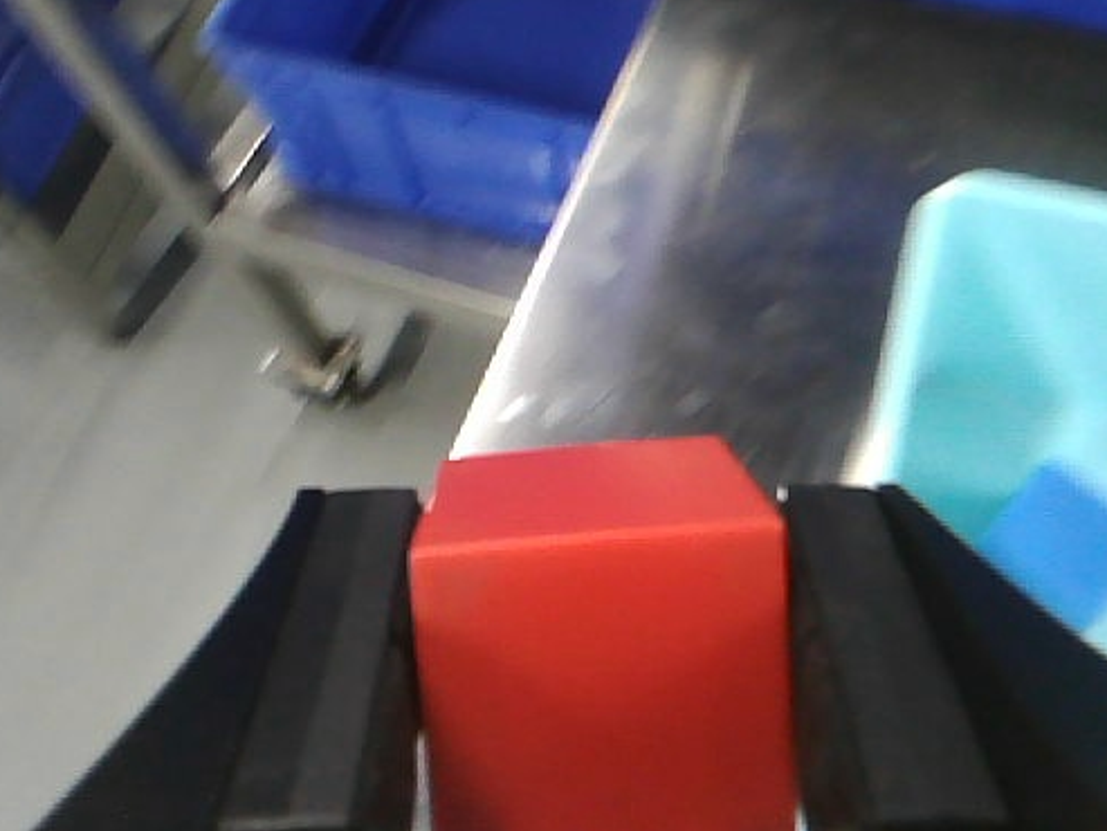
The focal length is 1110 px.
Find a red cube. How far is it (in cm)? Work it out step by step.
Pixel: (602, 647)
Endpoints: (416, 650), (788, 635)
Size in the image = sqrt((788 - 416)^2 + (650 - 635)^2) = 372 px
Real size: about 3.3 cm
Depth = focal length * real size / size in the image = 1110 * 3.3 / 372 = 9.8 cm
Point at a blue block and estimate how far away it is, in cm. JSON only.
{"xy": [1067, 533], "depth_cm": 32.2}
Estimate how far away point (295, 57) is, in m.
0.832
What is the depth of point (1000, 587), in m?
0.091
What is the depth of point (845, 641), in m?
0.086
